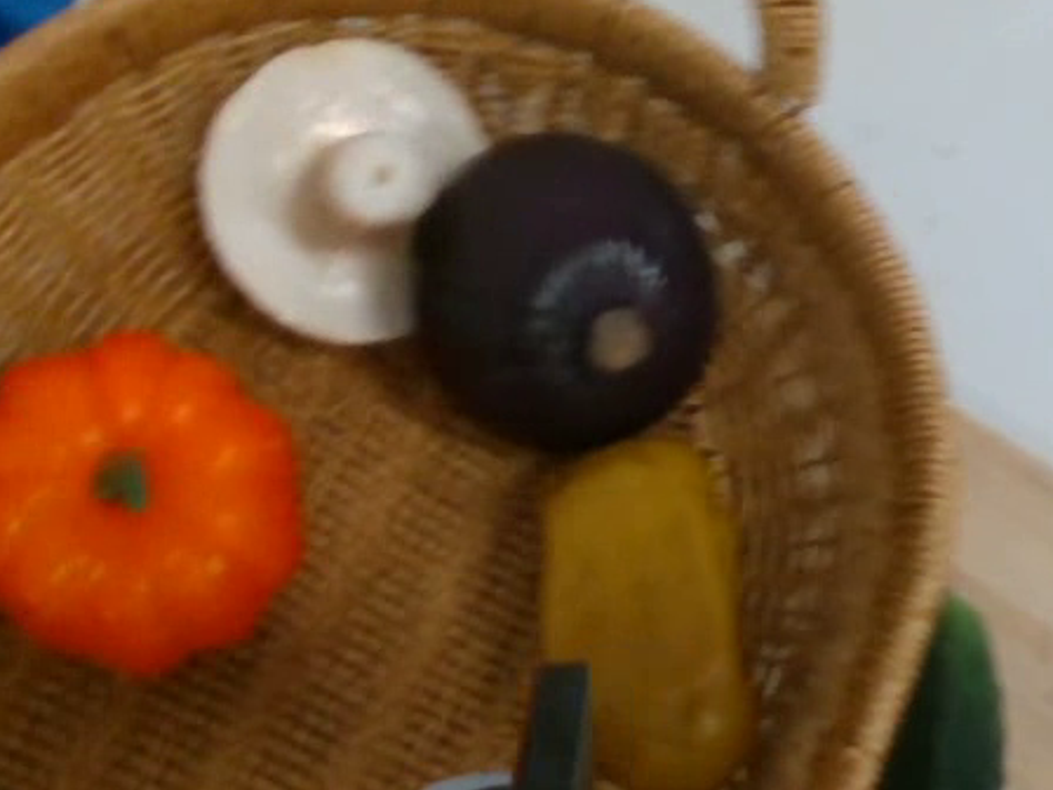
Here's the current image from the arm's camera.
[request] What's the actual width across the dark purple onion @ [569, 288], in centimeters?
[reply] 7.8 centimeters.
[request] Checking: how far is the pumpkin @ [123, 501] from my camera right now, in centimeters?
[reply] 32.9 centimeters.
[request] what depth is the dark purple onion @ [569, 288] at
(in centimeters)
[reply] 33.9 centimeters.
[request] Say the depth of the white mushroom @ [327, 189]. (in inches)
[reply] 13.8 inches.
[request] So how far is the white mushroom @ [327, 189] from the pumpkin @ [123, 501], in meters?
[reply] 0.091 meters.
